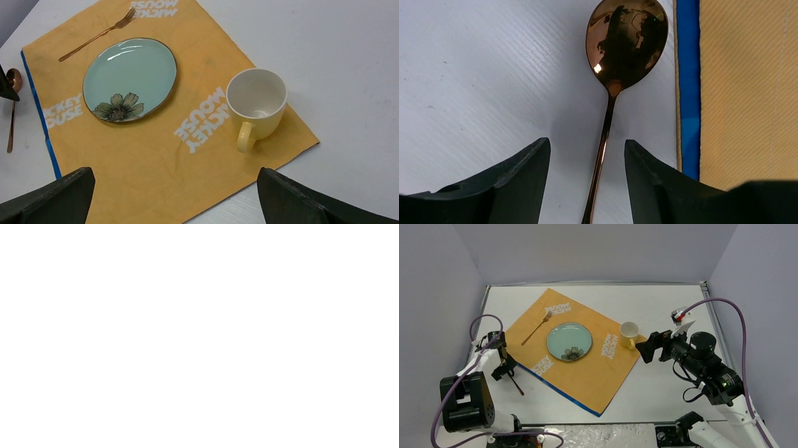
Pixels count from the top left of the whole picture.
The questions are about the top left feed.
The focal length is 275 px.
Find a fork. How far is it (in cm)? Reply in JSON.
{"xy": [120, 24], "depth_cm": 63.0}
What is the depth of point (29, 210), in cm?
8.6
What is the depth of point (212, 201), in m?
0.42
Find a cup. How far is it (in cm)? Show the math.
Position in the image: (256, 99)
Edges: (250, 69), (266, 137)
Apparent size = √((266 − 250)² + (137 − 69)²) = 70 px
True size ≈ 10.2 cm
Depth = focal length × true size / apparent size = 275 × 10.2 / 70 = 40.1 cm
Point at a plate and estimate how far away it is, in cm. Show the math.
Position in the image: (131, 79)
Edges: (86, 102), (174, 58)
Apparent size = √((174 − 86)² + (102 − 58)²) = 98 px
True size ≈ 19.4 cm
Depth = focal length × true size / apparent size = 275 × 19.4 / 98 = 54.4 cm
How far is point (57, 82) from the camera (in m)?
0.60
